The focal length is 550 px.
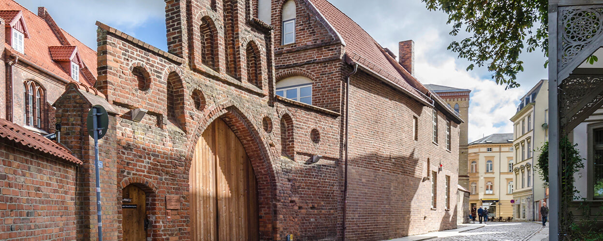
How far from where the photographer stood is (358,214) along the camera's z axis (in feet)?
54.6

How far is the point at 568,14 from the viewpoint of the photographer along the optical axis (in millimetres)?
6626

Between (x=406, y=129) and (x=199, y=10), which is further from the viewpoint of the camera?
(x=406, y=129)

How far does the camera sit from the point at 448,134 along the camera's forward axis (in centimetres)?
2722

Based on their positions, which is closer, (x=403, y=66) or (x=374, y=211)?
(x=374, y=211)

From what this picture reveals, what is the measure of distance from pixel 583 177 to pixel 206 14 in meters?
10.7

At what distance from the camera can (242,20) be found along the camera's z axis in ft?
42.4

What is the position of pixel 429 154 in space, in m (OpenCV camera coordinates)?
(5.47, 1.47, 23.20)

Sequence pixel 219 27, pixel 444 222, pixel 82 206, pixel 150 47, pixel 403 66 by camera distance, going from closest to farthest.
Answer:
pixel 82 206
pixel 150 47
pixel 219 27
pixel 444 222
pixel 403 66

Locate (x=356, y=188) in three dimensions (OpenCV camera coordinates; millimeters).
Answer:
(1671, 2056, 16661)

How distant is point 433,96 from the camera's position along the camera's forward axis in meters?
24.3

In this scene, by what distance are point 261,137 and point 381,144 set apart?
21.4ft

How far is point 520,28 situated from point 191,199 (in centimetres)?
800

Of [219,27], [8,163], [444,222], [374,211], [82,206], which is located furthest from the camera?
[444,222]

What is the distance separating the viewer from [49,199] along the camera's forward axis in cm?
749

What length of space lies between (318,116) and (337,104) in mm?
1127

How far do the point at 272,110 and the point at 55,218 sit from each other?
265 inches

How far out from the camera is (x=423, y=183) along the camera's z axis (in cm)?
2236

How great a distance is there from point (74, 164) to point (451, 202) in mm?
21707

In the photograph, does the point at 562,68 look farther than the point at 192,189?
No

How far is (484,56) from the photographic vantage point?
500 inches

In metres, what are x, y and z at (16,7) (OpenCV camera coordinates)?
(-15.09, -6.03, 30.37)

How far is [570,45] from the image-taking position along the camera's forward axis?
6593mm
